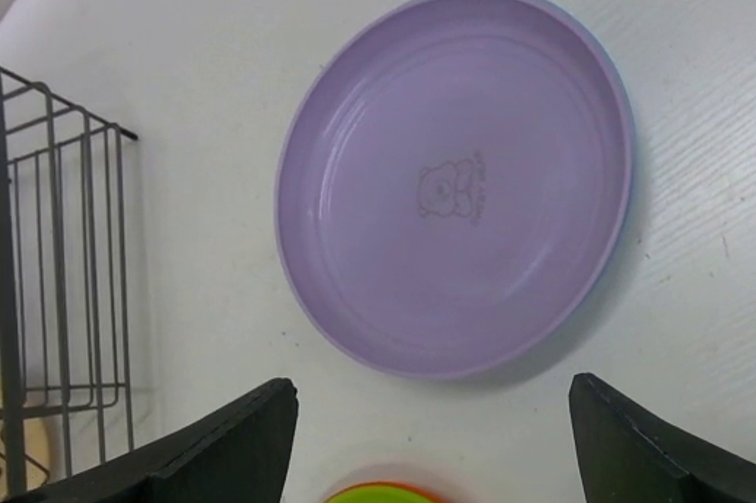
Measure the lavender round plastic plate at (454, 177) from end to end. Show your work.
Real span ~ 19.9 cm
Opposite edges: (364, 362), (544, 2)
Apparent span = sqrt((544 - 364)**2 + (362 - 2)**2) = 402 px
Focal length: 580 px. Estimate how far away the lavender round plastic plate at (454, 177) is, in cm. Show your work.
Distance from the camera = focal length * real span / apparent span = 580 * 19.9 / 402 = 28.7 cm
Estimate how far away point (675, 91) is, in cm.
27.0
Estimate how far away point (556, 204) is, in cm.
28.6
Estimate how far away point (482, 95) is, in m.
0.305
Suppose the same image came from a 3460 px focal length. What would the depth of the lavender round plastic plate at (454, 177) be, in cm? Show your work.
Distance from the camera = focal length * real span / apparent span = 3460 * 19.9 / 402 = 171.3 cm
